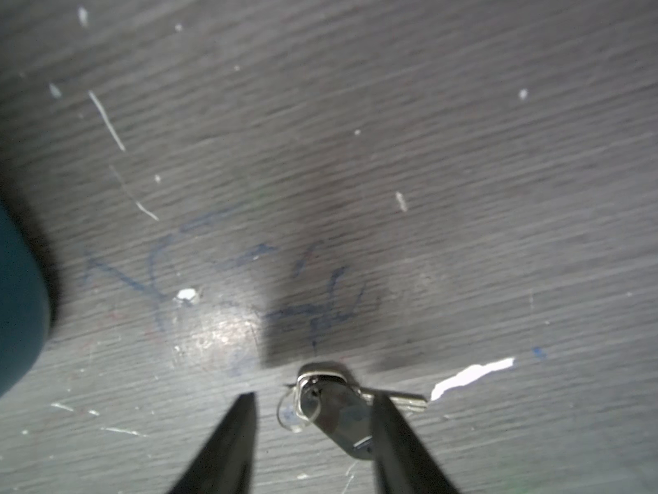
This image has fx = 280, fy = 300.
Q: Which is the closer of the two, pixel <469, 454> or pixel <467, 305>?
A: In the depth comparison of pixel <469, 454> and pixel <467, 305>, the closer one is pixel <467, 305>.
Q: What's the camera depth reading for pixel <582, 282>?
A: Relative to the camera, pixel <582, 282> sits at a depth of 9.6 cm.
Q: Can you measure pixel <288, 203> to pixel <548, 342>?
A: Taking depth into account, pixel <288, 203> and pixel <548, 342> are 10.5 cm apart.
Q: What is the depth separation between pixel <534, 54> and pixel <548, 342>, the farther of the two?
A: Behind pixel <534, 54>, at a greater camera distance, sits pixel <548, 342>, by 2.8 cm.
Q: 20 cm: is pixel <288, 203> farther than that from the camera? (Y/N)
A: N.
